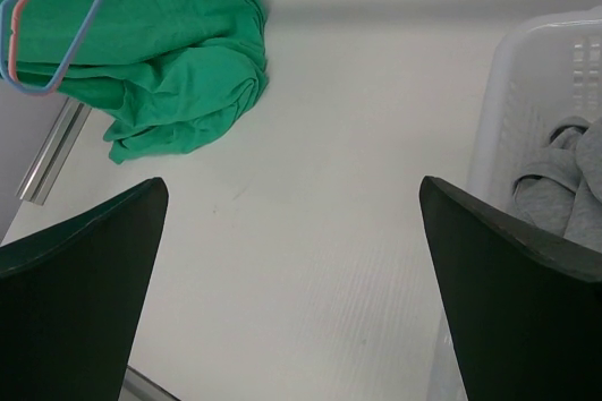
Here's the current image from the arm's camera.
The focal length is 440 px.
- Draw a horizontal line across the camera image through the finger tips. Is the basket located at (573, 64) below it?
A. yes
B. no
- B. no
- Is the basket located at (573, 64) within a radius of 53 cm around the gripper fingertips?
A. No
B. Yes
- B. Yes
